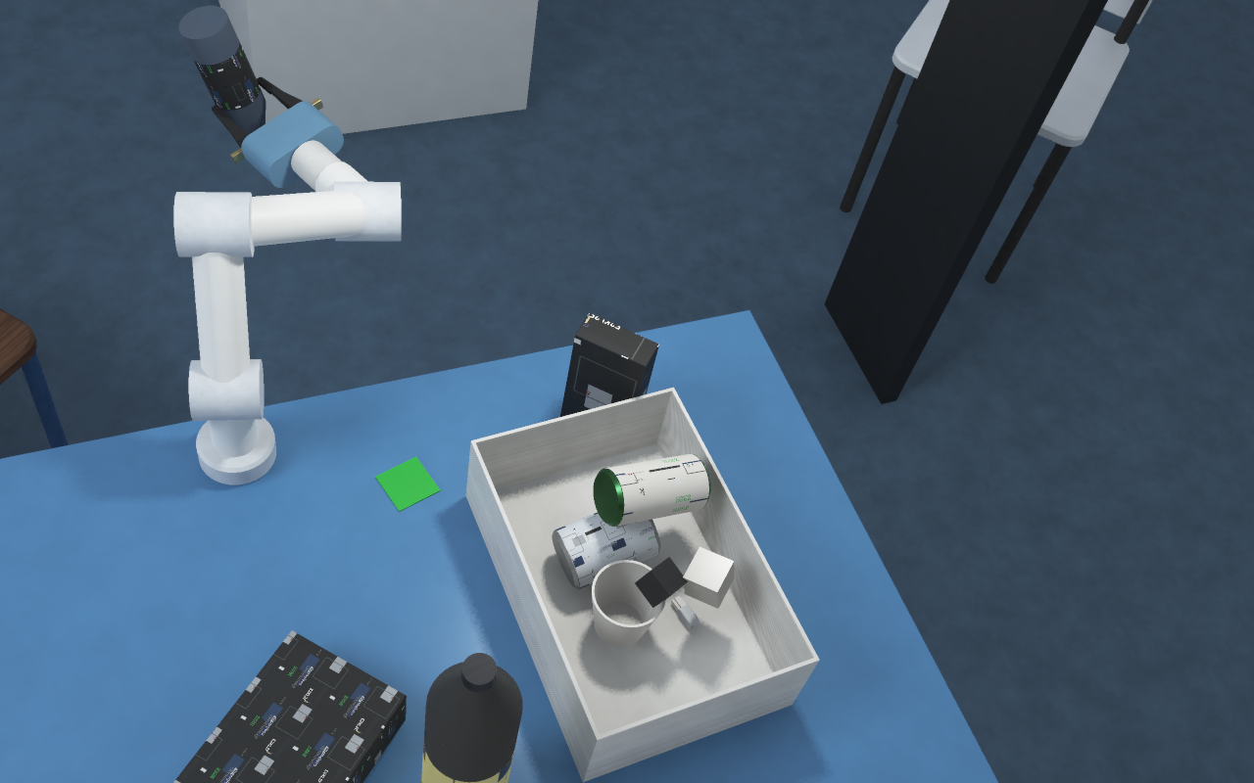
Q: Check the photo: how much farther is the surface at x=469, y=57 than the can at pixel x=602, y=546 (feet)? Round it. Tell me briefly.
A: Looks like 5 ft.
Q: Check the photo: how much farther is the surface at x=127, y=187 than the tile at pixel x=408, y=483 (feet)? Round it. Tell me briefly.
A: Looks like 4 ft.
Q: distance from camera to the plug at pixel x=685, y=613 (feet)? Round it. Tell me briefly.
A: Its depth is about 5 ft.
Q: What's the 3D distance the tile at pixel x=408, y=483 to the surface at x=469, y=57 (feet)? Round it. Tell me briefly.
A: The distance is about 5 ft.
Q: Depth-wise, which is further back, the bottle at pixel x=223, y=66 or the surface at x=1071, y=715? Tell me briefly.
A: The surface at x=1071, y=715 sits farther back.
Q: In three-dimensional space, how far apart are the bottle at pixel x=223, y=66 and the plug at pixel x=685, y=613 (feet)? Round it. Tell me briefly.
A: Just about 3 ft.
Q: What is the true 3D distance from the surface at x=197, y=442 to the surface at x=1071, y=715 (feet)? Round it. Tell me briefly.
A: About 6 ft.
